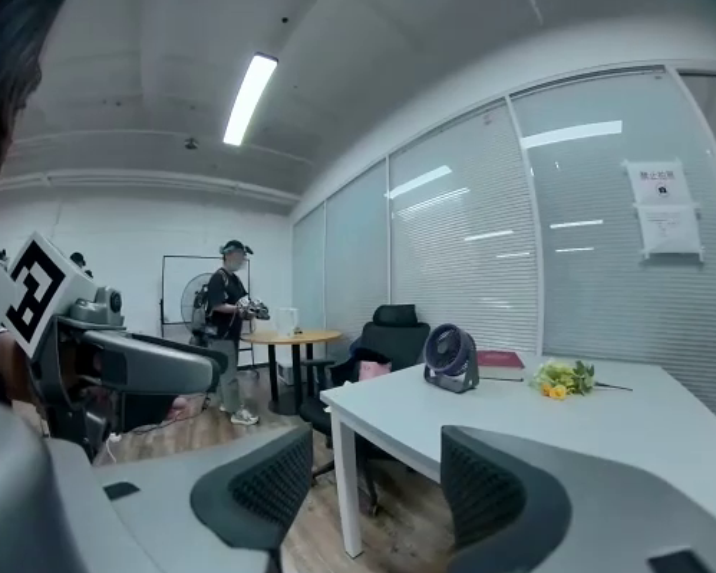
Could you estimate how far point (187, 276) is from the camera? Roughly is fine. about 2.9 metres
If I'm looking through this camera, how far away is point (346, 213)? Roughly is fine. about 2.4 metres
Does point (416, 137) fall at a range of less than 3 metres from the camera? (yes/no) yes
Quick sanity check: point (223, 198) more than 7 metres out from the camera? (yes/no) no
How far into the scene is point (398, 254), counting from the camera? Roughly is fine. about 1.8 metres
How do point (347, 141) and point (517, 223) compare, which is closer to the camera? point (517, 223)
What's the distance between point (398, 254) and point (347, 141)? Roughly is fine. about 1.8 metres
